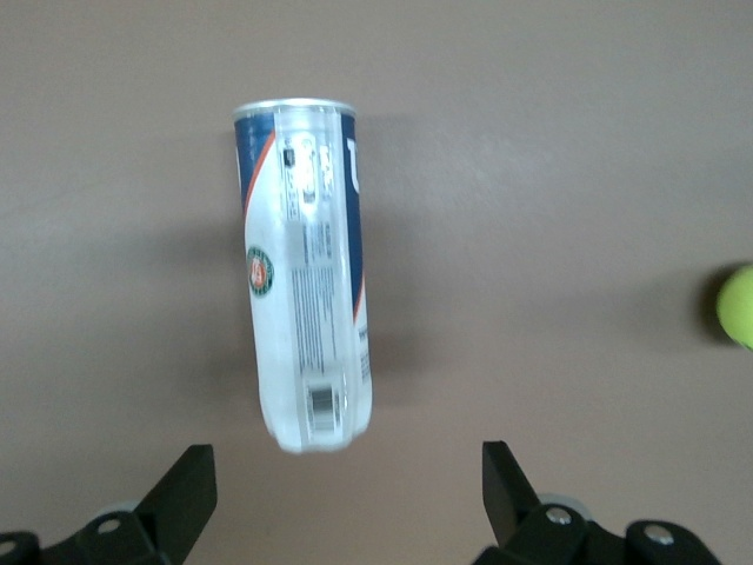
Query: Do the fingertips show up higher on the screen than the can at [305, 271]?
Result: No.
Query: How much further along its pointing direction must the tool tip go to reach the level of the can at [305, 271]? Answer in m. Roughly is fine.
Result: 0.08 meters.
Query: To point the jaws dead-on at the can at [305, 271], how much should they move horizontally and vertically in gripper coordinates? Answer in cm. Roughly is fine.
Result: Left by 3 centimeters, up by 6 centimeters.
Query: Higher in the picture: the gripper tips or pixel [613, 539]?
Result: The gripper tips.
